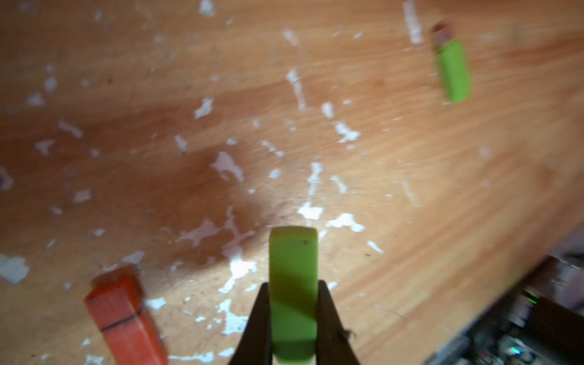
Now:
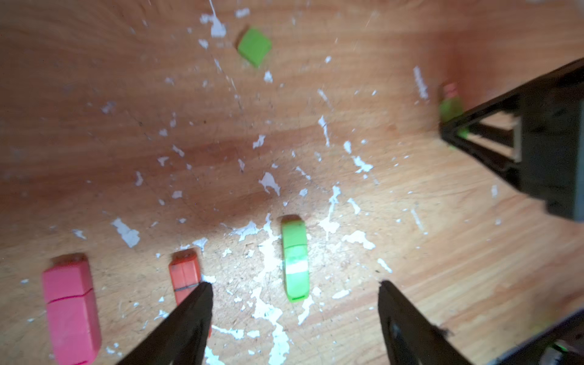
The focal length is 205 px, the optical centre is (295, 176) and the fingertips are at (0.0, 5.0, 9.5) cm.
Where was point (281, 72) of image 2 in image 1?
[226, 0]
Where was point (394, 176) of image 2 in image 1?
[384, 143]
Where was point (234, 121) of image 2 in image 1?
[160, 79]
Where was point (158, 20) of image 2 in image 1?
out of view
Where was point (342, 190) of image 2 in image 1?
[323, 167]
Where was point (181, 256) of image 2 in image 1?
[106, 282]
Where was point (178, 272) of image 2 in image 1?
[101, 306]
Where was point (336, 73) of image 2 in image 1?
[307, 4]
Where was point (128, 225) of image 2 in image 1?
[3, 252]
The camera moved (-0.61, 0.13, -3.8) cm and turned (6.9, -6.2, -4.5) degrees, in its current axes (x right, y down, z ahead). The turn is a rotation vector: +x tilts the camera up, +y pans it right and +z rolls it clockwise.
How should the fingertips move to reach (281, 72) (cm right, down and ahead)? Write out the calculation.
In image 1: (226, 0)
Lens distortion: small
Corrected for the turn = (226, 0) rotated by (-6.9, 6.2, 4.5) degrees = (266, 39)
Shift in y = 39 - 72 = -33 px
Pixels from centre = 39 - 176 = -137 px
Depth = (focal length * move down - pixels from centre * move ahead) / shift = (205 * 0.13 - (-137) * (-3.8)) / (-33) = (26.65 - 520.6) / (-33) = -493.95 / (-33) = 15.0 cm
Right of the camera: about -1.0 cm
Down from the camera: about -7.2 cm
From the fingertips = (right, down, depth) - fingertips = (-1.0, -7.2, 15.0) - (0.0, 5.0, 9.5) = (-1.0, -12.2, 5.5) cm
Between the fingers? no
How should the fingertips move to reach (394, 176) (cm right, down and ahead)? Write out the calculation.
In image 1: (384, 143)
Lens distortion: small
Corrected for the turn = (384, 143) rotated by (-6.9, 6.2, 4.5) degrees = (412, 175)
Shift in x = 412 - 394 = 18 px
Pixels from centre = 412 - 295 = 117 px
Depth = (focal length * move right - pixels from centre * move ahead) / shift = (205 * (-0.61) - 117 * (-3.8)) / 18 = (-125.05 - (-444.6)) / 18 = 319.55 / 18 = 17.8 cm
Right of the camera = (x - centre x) * depth / focal length = (394 - 295) * 17.8 / 205 = 8.6 cm
Down from the camera = (y - centre y) * depth / focal length = (176 - 176) * 17.8 / 205 = 0.0 cm
From the fingertips = (right, down, depth) - fingertips = (8.6, 0.0, 17.8) - (0.0, 5.0, 9.5) = (8.6, -5.0, 8.3) cm
Between the fingers? no
